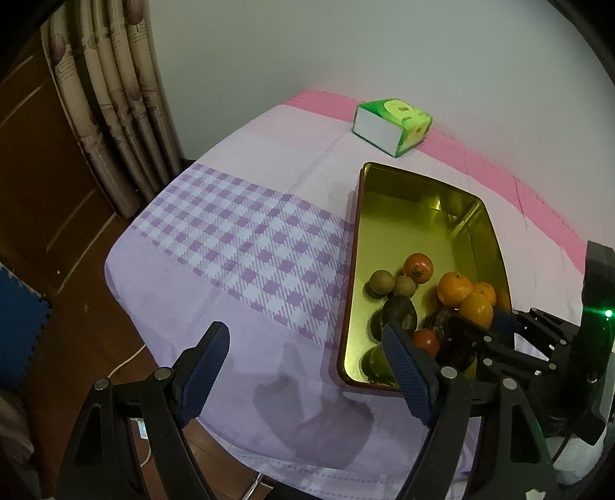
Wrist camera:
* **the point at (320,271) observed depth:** 9.1in
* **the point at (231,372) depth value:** 7.1in
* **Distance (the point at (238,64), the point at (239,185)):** 21.0in
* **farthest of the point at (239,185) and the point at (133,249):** The point at (239,185)
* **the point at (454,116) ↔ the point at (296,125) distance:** 14.3in
